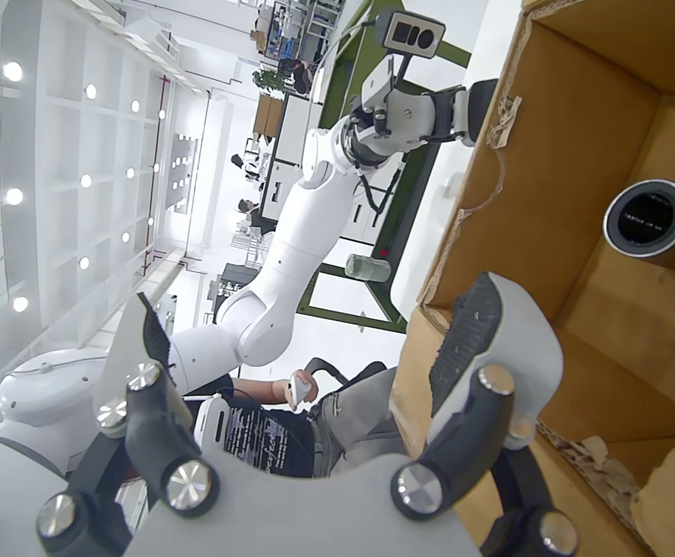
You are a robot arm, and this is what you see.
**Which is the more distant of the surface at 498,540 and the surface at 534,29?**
the surface at 534,29

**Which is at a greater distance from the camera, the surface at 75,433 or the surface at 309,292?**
the surface at 309,292

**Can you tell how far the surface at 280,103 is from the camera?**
approx. 65.3 inches

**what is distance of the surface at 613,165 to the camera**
approx. 10.3 inches

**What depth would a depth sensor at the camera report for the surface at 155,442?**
approx. 2.4 inches

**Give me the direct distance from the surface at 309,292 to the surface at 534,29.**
approx. 24.5 inches

